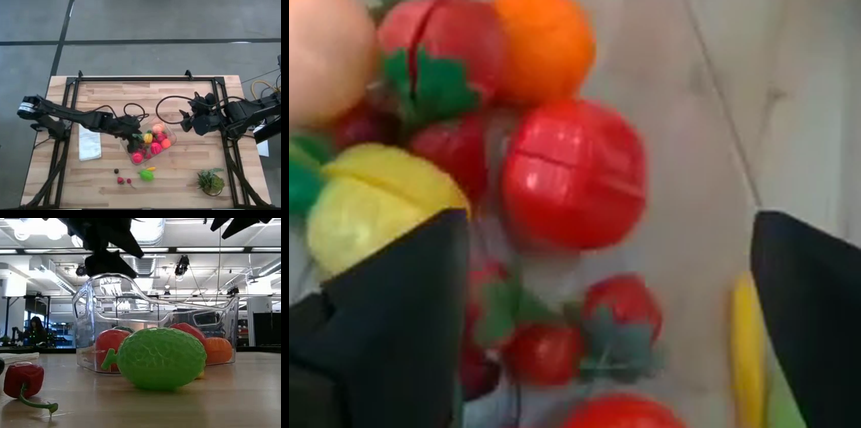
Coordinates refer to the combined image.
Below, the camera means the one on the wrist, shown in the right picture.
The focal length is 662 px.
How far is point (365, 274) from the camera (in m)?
0.079
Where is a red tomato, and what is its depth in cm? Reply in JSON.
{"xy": [573, 174], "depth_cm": 22.6}
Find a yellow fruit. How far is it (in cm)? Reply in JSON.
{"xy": [375, 202], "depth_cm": 20.9}
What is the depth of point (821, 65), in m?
0.364
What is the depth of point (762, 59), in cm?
35.2
